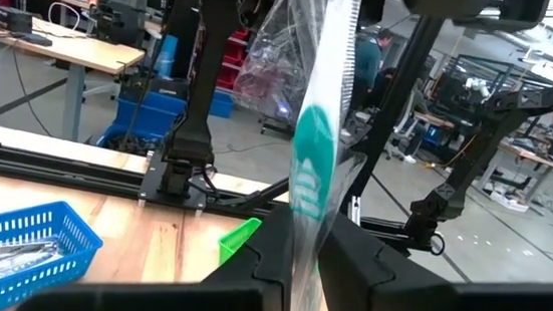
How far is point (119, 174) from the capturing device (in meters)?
0.646

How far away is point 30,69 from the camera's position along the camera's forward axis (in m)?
3.315

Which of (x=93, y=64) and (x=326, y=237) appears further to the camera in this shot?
(x=93, y=64)

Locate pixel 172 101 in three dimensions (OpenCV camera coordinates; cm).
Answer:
(-79.0, -40.5, 246.6)

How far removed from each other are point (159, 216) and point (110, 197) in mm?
98

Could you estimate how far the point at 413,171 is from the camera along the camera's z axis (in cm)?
491.5

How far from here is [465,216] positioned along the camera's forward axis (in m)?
3.815

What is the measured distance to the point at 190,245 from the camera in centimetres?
55.0

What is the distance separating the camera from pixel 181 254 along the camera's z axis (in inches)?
20.55

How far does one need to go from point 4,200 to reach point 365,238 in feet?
2.029

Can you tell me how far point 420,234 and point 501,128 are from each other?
1.001ft

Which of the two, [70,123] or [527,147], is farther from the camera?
[527,147]

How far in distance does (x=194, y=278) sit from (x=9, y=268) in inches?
8.97

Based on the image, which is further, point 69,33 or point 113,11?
point 113,11

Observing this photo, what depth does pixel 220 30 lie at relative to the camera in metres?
0.511

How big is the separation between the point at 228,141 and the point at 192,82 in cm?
294.2

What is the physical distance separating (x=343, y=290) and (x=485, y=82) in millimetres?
5726

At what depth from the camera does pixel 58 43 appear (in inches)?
68.14

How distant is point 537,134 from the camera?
4.654 meters

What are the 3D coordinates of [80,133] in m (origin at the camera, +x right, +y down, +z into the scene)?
(-1.514, -0.166, 2.496)

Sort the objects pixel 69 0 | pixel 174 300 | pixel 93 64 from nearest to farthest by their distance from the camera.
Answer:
pixel 174 300
pixel 93 64
pixel 69 0

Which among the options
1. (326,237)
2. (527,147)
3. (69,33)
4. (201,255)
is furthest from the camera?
(527,147)

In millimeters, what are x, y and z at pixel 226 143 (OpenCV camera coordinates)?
(-522, -118, 3384)
